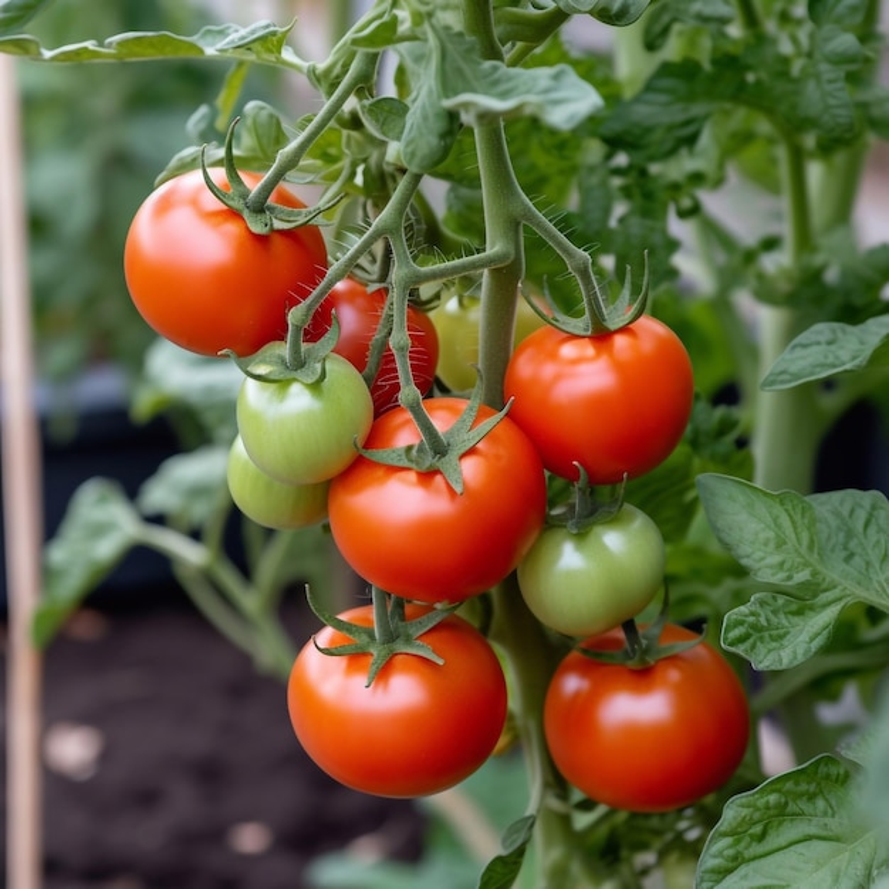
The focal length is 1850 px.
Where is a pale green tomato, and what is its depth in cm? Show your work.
Position in the image: (594, 574)
Edge pixels: (527, 602), (662, 543)
Size in pixels = sqrt((662 - 527)^2 + (602 - 543)^2) = 147 px
Actual size: about 4.6 cm
Distance = focal length * actual size / size in pixels = 1850 * 4.6 / 147 = 57.9 cm
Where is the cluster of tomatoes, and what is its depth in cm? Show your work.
Position in the image: (443, 523)
Edge pixels: (165, 188), (693, 795)
Size in pixels = sqrt((693 - 165)^2 + (795 - 188)^2) = 805 px
Actual size: about 24.8 cm
Distance = focal length * actual size / size in pixels = 1850 * 24.8 / 805 = 57.0 cm
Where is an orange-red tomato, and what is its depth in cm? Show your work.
Position in the image: (433, 514)
Edge pixels: (334, 537), (544, 483)
Size in pixels = sqrt((544 - 334)^2 + (537 - 483)^2) = 217 px
Actual size: about 6.4 cm
Distance = focal length * actual size / size in pixels = 1850 * 6.4 / 217 = 54.6 cm
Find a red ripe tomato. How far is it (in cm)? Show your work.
Position in the image: (398, 710)
Edge pixels: (290, 716), (506, 705)
Size in pixels = sqrt((506 - 290)^2 + (716 - 705)^2) = 216 px
Actual size: about 6.9 cm
Distance = focal length * actual size / size in pixels = 1850 * 6.9 / 216 = 59.1 cm
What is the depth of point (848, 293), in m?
0.758
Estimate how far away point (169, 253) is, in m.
0.561
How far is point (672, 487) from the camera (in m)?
0.680
